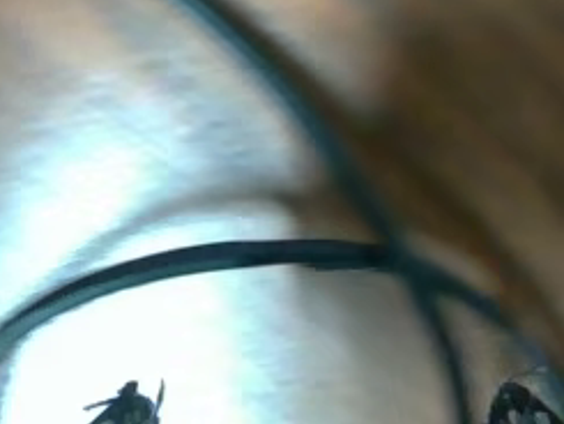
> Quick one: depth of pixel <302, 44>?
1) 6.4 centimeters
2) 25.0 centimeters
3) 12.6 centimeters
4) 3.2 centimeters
3
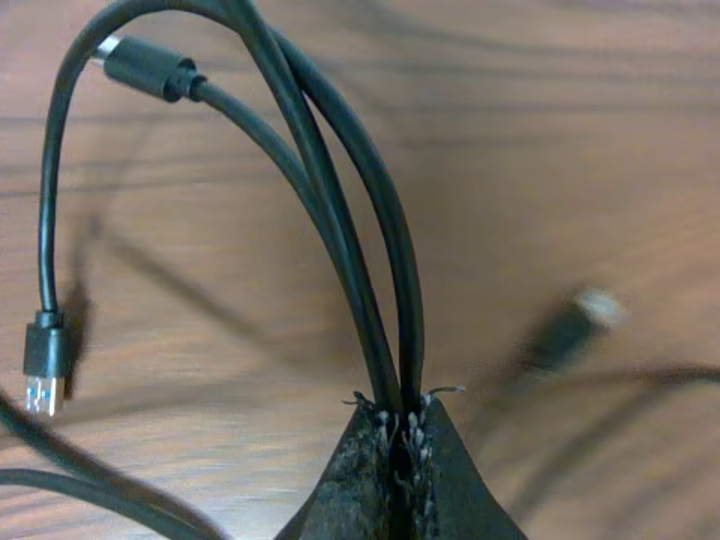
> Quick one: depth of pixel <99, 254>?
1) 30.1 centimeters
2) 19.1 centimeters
2
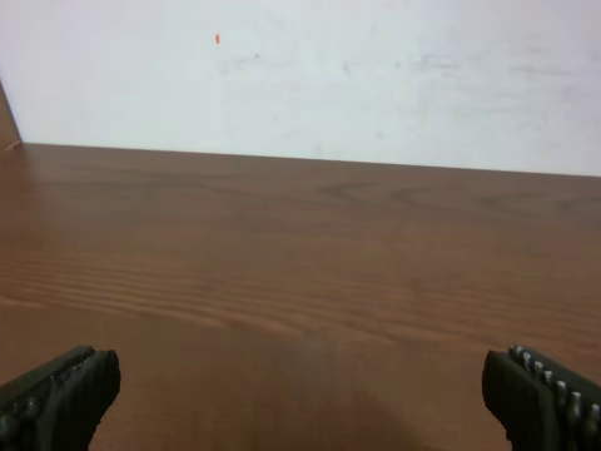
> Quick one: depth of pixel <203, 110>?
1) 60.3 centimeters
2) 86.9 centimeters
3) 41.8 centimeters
1
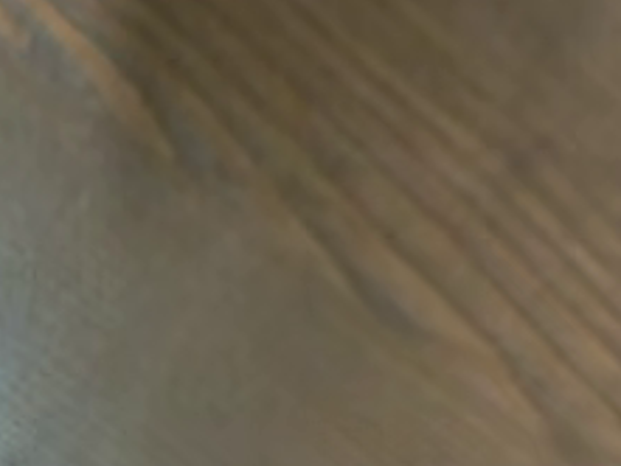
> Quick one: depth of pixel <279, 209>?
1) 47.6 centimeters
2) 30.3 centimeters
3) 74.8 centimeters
2
